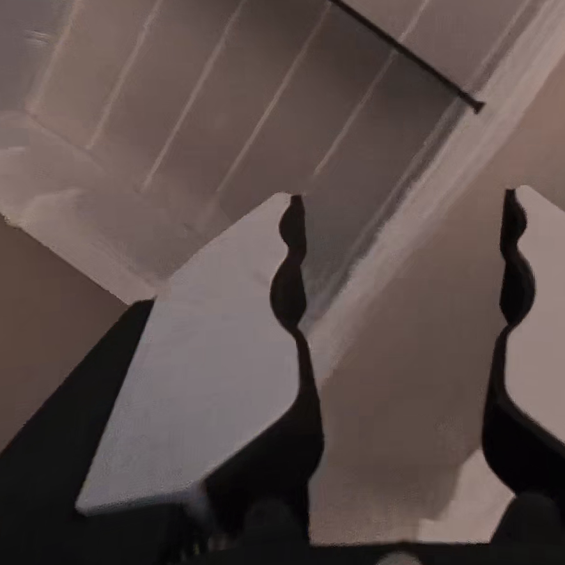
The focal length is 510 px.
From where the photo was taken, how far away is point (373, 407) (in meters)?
0.269

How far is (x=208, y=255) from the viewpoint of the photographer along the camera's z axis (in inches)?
4.36

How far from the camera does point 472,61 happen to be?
19.7 cm

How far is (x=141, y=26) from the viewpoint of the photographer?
252mm

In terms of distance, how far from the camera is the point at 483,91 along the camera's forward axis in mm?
198

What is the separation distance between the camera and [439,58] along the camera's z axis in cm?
20.2

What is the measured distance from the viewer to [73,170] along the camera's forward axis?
274mm

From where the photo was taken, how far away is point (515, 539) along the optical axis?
56 mm

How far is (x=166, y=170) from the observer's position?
0.271 metres
